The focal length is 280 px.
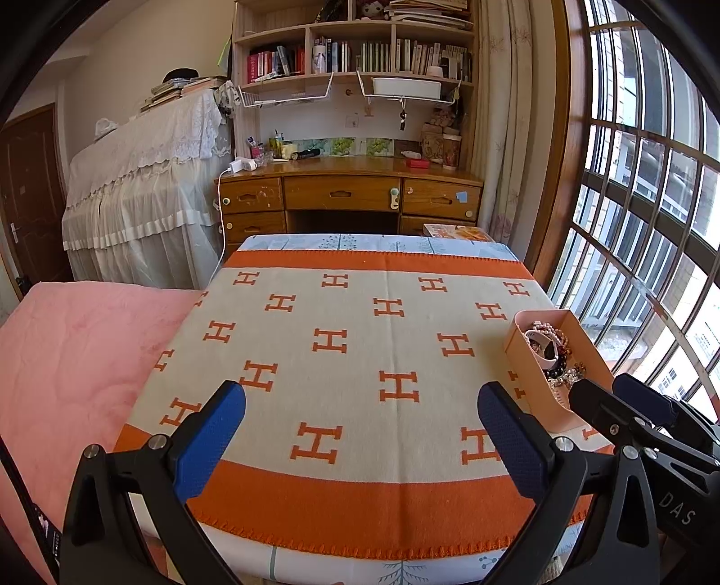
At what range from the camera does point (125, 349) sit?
19.71 inches

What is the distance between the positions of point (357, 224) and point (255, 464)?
1146mm

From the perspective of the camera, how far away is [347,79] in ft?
3.311

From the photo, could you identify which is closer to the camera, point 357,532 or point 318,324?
point 357,532

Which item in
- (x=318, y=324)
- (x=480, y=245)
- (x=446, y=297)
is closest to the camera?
(x=318, y=324)

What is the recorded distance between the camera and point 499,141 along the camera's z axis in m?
0.848

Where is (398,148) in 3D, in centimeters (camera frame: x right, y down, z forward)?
(23.1, -90.3, 139.7)

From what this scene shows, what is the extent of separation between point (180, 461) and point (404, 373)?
0.974 ft

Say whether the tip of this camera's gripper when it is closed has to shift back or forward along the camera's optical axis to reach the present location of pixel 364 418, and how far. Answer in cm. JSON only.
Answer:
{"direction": "forward", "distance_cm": 15.2}

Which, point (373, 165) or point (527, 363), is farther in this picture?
point (373, 165)

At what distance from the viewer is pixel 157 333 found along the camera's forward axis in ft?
1.818

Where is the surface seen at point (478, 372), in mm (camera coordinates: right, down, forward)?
(155, 87, 328)

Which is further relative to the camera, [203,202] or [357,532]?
[203,202]

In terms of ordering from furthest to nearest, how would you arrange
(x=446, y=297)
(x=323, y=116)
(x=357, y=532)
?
(x=323, y=116), (x=446, y=297), (x=357, y=532)

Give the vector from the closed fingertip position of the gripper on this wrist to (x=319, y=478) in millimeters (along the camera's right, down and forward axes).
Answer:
(-37, 131, 96)

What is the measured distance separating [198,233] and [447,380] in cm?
129.0

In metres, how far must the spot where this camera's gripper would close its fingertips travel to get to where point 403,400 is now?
0.191

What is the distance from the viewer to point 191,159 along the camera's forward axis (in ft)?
3.387

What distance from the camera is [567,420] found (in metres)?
0.225

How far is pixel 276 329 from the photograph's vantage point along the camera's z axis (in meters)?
0.392

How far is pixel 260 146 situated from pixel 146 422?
1507 millimetres

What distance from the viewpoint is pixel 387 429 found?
0.271 m

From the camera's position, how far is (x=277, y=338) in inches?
14.87

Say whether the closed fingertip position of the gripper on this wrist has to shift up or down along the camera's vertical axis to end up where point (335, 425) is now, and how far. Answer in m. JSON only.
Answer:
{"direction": "down", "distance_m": 0.093}

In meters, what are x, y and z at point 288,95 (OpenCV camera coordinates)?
(-0.378, -1.135, 1.141)

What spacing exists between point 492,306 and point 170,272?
59.32 inches

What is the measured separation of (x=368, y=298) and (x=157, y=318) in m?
0.571
